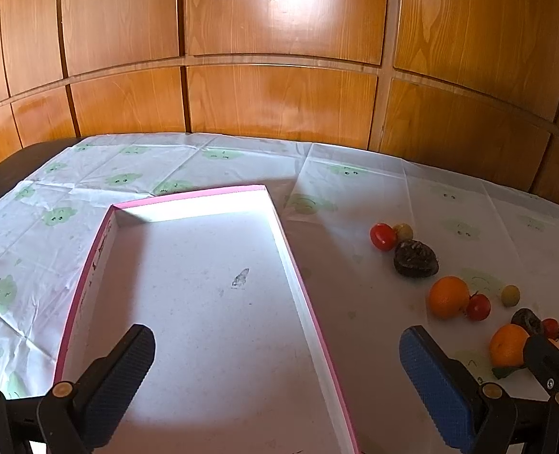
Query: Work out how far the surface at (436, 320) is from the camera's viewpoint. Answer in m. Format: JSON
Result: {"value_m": 0.230}
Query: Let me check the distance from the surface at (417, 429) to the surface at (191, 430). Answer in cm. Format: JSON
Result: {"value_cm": 15.4}
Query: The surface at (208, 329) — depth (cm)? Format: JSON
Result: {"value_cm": 21.4}
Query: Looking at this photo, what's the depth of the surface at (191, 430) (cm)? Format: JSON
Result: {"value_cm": 15.0}
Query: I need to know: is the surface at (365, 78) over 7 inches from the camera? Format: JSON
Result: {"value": true}
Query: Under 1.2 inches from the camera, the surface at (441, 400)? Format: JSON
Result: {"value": false}
